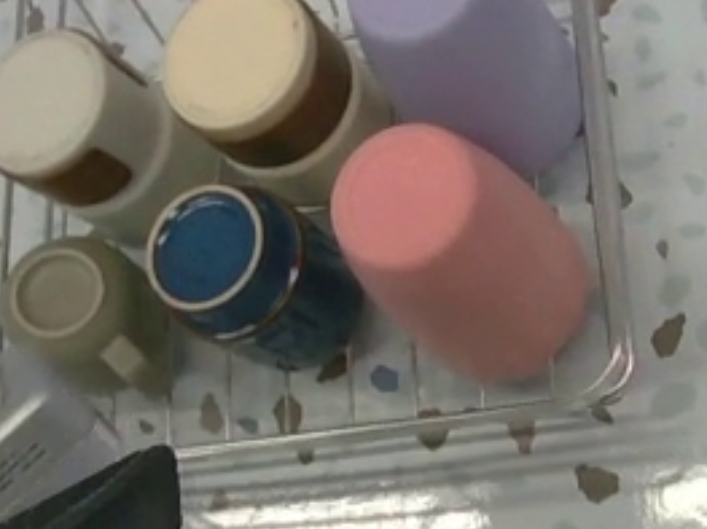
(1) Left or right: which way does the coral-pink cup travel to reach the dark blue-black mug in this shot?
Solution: Left.
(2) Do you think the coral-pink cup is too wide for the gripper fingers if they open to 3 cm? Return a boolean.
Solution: True
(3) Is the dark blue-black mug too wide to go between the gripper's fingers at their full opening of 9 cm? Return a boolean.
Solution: False
